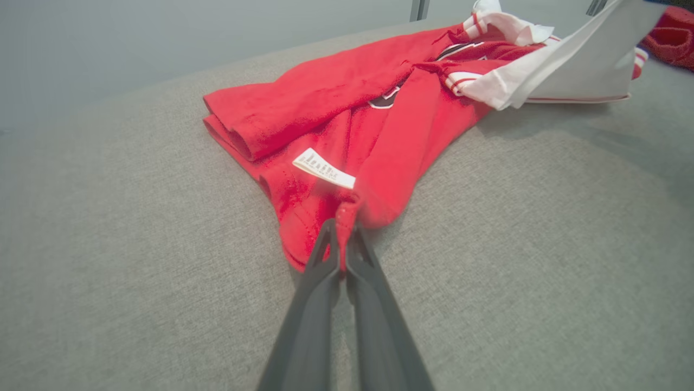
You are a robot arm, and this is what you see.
estimated depth of point (619, 142) (cm) = 21.7
depth to point (593, 235) (cm) = 16.6
more distant of point (474, 53) / point (556, 150) = point (474, 53)
range to point (109, 115) (cm) = 24.7
point (206, 177) vs point (263, 35) nearer = point (206, 177)
real distance point (556, 150) to point (474, 53) (cm) = 12.7
measured distance point (593, 235) to point (263, 35) (cm) = 64.6
